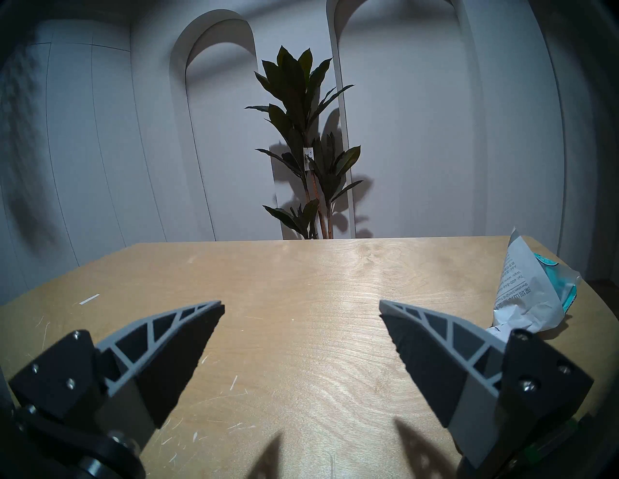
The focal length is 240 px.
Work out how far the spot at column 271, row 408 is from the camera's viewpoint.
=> Maybe 0.17m.
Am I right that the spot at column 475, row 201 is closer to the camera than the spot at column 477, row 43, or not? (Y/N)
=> N.
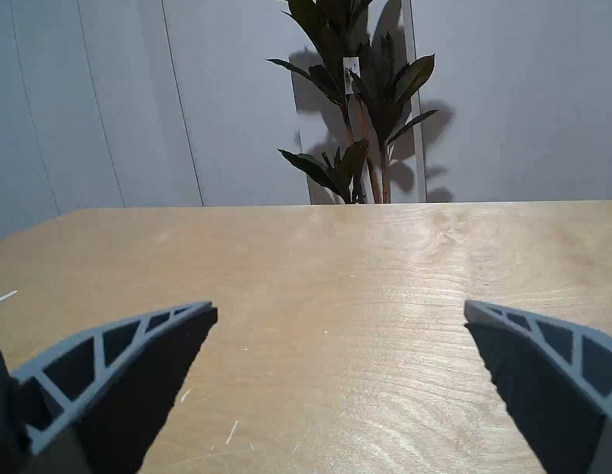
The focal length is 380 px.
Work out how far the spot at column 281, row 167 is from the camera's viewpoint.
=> Maybe 1.92m.
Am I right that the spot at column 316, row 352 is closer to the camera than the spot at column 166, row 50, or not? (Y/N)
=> Y.
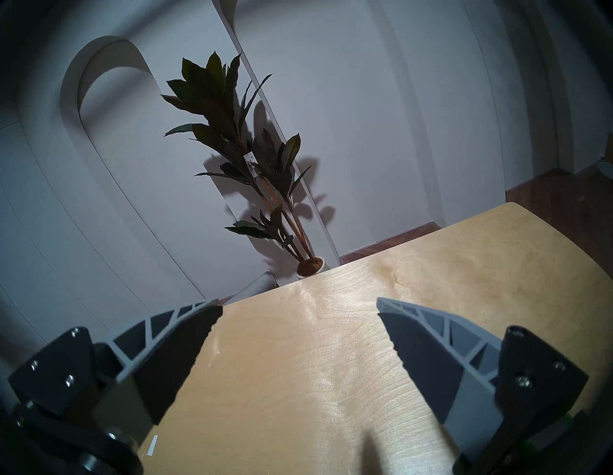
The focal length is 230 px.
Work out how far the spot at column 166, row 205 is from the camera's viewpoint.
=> Maybe 1.69m.
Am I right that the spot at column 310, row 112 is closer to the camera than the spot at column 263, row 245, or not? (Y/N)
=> Y.
